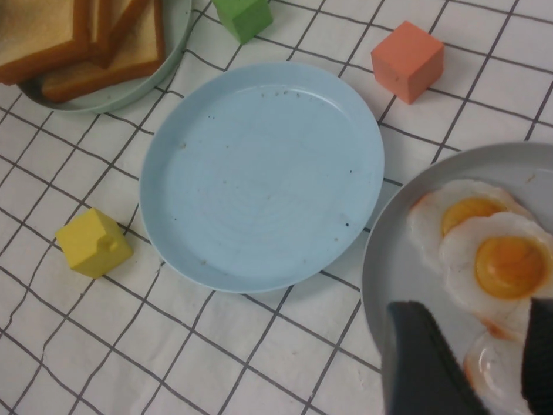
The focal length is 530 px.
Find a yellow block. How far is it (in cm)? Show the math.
Location: (93, 243)
Endpoints: (76, 217), (108, 270)
Span in the image = sqrt((108 - 76)^2 + (270 - 217)^2) = 62 px
Physical span: about 4.7 cm
Depth = focal length * physical span / span in the image = 530 * 4.7 / 62 = 40.2 cm
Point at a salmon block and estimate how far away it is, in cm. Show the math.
Location: (408, 54)
Endpoints: (385, 38), (431, 83)
Span in the image = sqrt((431 - 385)^2 + (83 - 38)^2) = 64 px
Physical span: about 4.7 cm
Depth = focal length * physical span / span in the image = 530 * 4.7 / 64 = 38.9 cm
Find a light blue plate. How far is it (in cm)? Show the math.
Location: (263, 173)
Endpoints: (140, 204), (382, 150)
Span in the image = sqrt((382 - 140)^2 + (204 - 150)^2) = 248 px
Physical span: about 18.8 cm
Depth = focal length * physical span / span in the image = 530 * 18.8 / 248 = 40.2 cm
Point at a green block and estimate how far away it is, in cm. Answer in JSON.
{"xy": [244, 13], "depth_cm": 43.8}
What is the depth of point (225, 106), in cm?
44.3
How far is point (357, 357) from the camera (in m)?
0.34
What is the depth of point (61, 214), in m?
0.46
